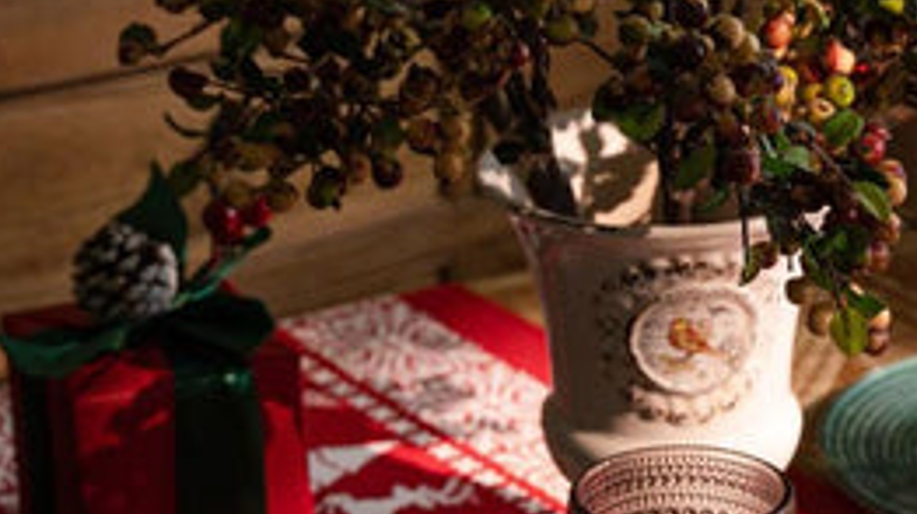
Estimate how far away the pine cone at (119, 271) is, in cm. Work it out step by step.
Edge pixels: (71, 273), (182, 273)
Physical size ≈ 5.7 cm
Size in the image = 182 − 71 = 111 px
Focal length ≈ 2760 px
Depth = focal length × physical size ÷ size in the image = 2760 × 5.7 ÷ 111 = 141.7 cm
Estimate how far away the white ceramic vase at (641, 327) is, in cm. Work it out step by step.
Edge pixels: (543, 326), (799, 326)
Physical size ≈ 12.7 cm
Size in the image = 799 − 543 = 256 px
Depth = focal length × physical size ÷ size in the image = 2760 × 12.7 ÷ 256 = 136.9 cm
